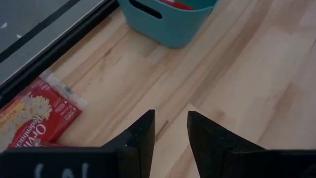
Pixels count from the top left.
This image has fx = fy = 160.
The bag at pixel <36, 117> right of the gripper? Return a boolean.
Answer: False
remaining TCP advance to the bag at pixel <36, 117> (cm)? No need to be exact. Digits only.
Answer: 13
